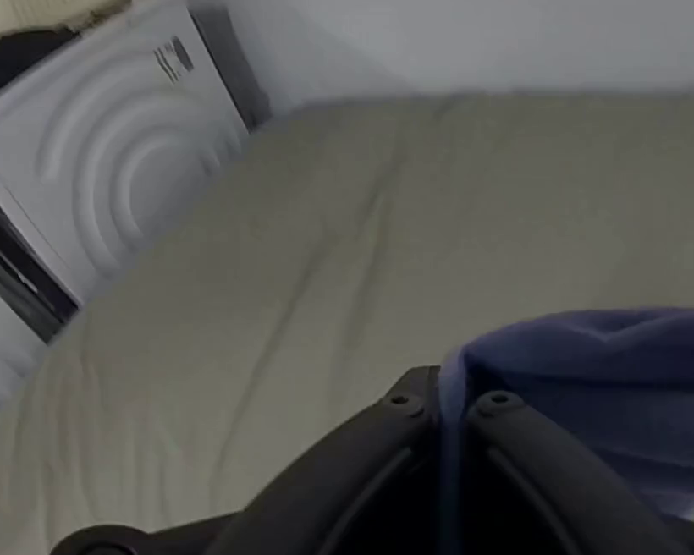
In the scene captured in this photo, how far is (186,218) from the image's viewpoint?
79.1cm

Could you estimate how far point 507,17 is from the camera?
69.0 cm

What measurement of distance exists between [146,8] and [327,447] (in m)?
1.022

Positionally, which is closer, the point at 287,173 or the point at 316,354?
the point at 316,354

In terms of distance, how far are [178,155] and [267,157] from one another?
10.16 inches

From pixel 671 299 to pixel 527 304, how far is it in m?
0.130

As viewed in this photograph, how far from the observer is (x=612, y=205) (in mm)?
449

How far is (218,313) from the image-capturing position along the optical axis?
1.908ft

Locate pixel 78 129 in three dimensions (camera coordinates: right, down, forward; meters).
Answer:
(-0.507, -0.237, 0.787)

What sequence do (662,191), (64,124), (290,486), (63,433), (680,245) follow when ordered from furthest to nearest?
(64,124), (63,433), (662,191), (680,245), (290,486)

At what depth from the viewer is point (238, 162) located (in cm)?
87.2

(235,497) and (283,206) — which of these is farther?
(283,206)

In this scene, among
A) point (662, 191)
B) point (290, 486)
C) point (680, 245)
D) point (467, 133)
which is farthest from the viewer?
point (467, 133)

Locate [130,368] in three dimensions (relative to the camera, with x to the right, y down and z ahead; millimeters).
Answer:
(-272, 123, 577)

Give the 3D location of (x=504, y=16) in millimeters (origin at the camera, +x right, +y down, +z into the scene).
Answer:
(257, -436, 692)

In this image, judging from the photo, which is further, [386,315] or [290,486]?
[386,315]

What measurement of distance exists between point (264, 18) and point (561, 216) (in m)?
0.848

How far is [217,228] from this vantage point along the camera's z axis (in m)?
0.724

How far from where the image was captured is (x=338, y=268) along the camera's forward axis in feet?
1.825

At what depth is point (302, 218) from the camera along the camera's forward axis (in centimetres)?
65.7

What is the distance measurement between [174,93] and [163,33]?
0.129 metres

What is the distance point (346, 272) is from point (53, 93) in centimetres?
63.8

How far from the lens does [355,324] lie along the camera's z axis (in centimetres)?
48.6
